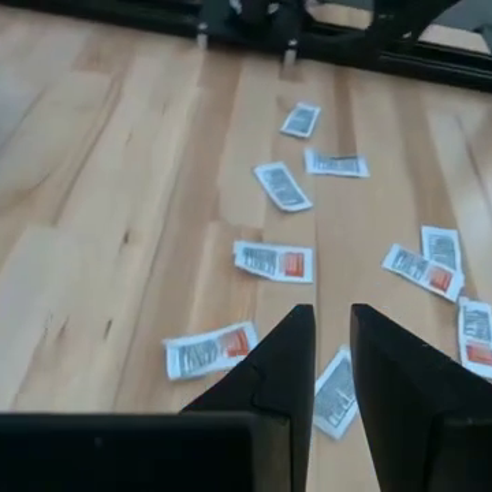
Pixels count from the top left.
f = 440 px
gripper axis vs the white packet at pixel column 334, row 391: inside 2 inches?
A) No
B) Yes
A
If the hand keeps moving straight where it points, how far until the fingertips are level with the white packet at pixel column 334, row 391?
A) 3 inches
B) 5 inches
B
